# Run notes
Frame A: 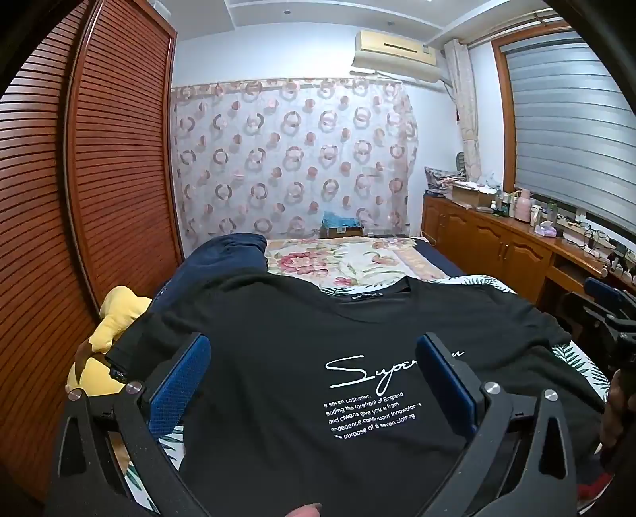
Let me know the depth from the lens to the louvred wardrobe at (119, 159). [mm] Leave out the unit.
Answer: 643
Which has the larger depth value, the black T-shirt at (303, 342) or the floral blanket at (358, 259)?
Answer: floral blanket
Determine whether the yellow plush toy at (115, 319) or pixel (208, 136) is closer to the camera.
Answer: yellow plush toy at (115, 319)
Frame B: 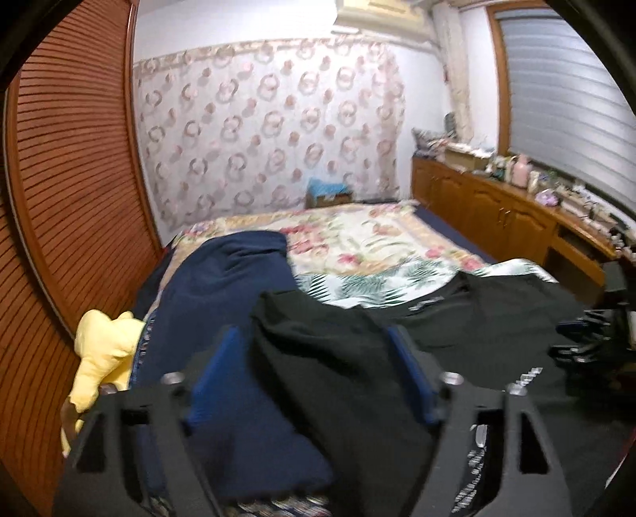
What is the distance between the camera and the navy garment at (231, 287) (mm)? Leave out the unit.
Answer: 240
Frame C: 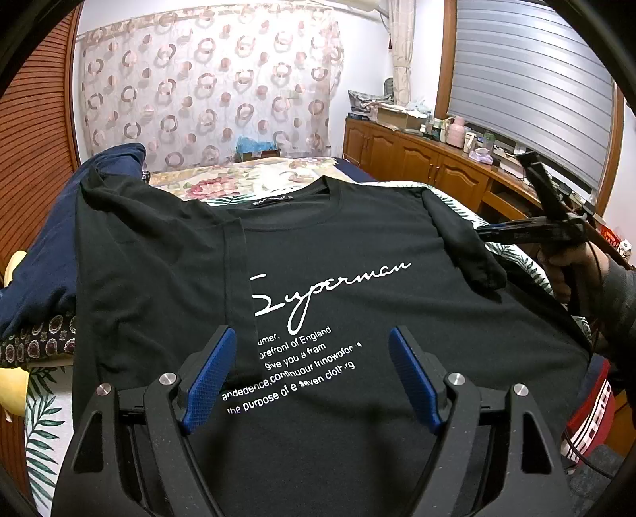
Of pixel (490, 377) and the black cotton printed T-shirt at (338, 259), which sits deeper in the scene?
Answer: black cotton printed T-shirt at (338, 259)
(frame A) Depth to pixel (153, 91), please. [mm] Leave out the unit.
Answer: 755
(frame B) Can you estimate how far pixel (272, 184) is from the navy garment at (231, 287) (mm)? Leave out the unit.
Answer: 1830
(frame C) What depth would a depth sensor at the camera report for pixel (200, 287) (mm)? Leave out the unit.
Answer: 198
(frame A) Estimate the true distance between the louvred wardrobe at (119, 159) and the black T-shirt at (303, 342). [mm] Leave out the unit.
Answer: 927
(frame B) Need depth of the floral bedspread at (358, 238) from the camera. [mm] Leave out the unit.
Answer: 1094
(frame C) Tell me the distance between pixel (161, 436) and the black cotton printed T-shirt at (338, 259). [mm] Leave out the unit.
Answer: 224
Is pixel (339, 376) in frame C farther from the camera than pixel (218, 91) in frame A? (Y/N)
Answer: N
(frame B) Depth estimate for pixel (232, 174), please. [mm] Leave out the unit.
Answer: 1792
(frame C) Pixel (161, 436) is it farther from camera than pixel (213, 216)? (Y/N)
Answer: N
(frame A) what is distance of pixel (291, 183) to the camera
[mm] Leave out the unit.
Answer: 2040
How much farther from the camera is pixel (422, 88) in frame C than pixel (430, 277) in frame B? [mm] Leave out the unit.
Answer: 850
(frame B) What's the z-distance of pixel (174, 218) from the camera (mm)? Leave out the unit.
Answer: 1827
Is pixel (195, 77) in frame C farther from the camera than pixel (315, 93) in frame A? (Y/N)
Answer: N
